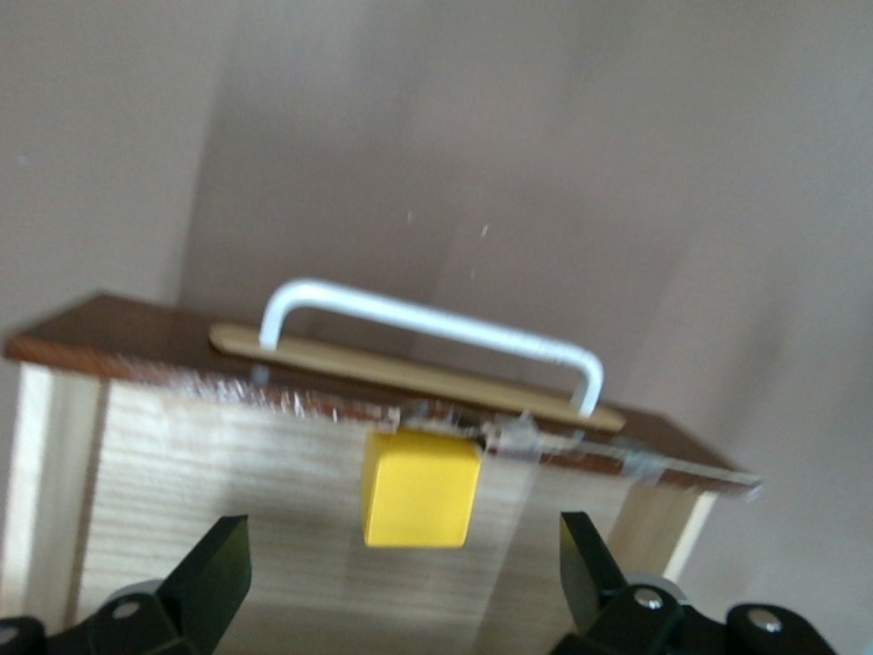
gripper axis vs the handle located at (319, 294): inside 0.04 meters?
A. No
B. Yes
A
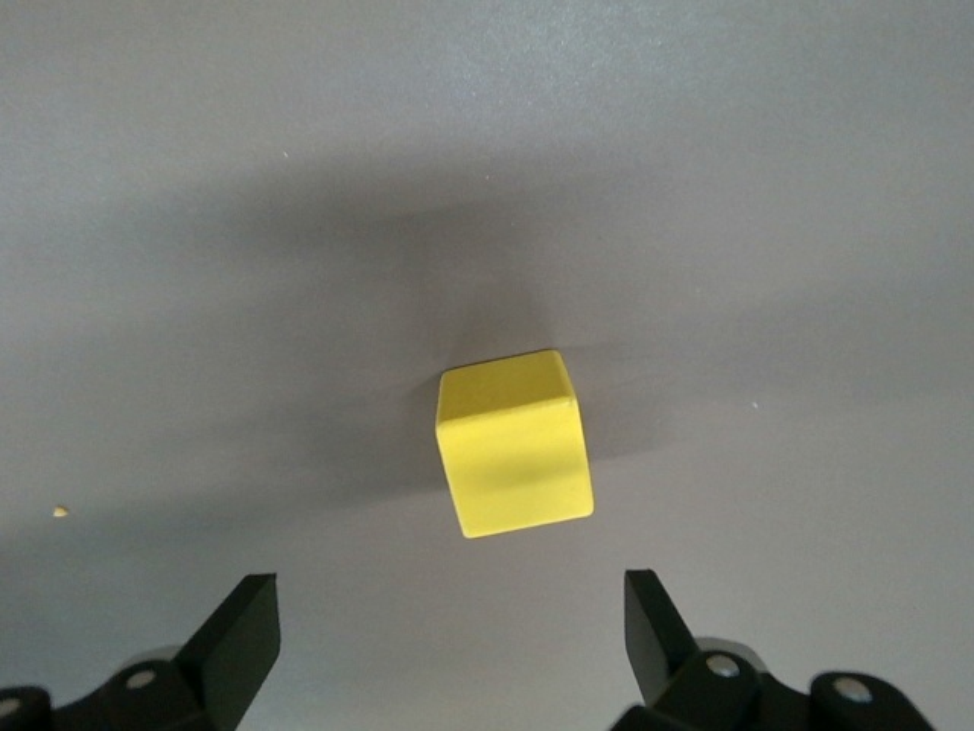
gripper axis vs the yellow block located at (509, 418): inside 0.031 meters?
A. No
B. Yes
A
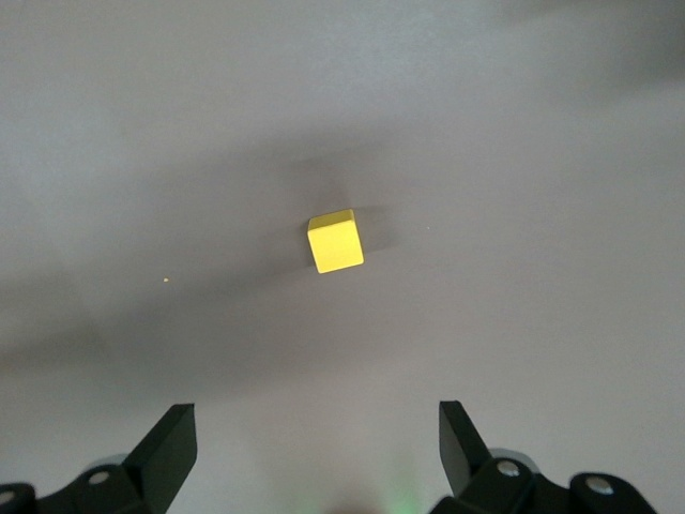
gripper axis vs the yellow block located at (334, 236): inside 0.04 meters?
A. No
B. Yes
A
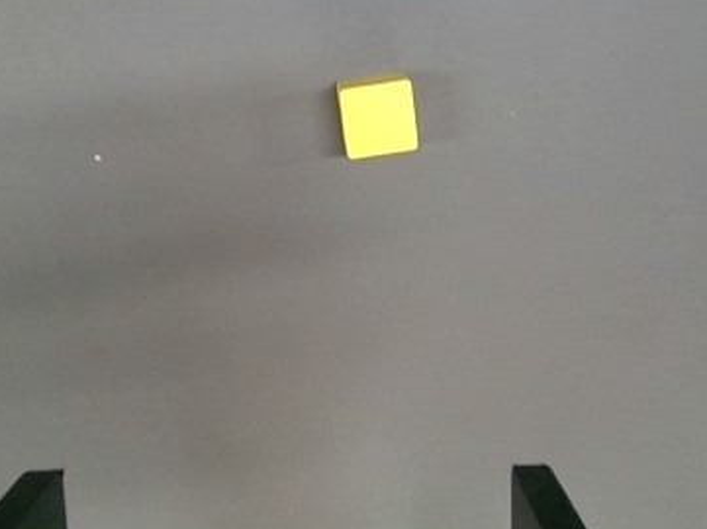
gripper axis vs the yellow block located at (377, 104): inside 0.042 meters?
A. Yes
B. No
B
